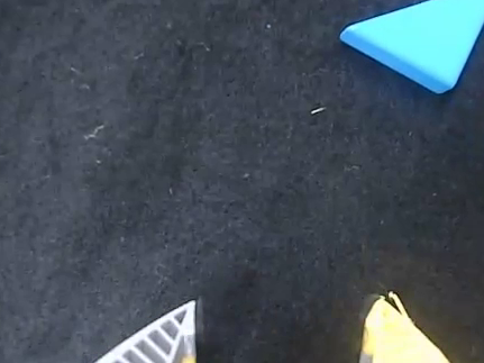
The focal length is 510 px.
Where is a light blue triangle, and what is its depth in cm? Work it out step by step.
Position in the image: (427, 38)
Edge pixels: (419, 3), (447, 91)
Apparent size = sqrt((447 - 419)^2 + (91 - 3)^2) = 92 px
True size ≈ 2.4 cm
Depth = focal length * true size / apparent size = 510 * 2.4 / 92 = 13.3 cm
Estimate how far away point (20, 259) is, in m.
0.133
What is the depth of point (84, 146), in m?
0.134
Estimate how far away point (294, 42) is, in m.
0.140
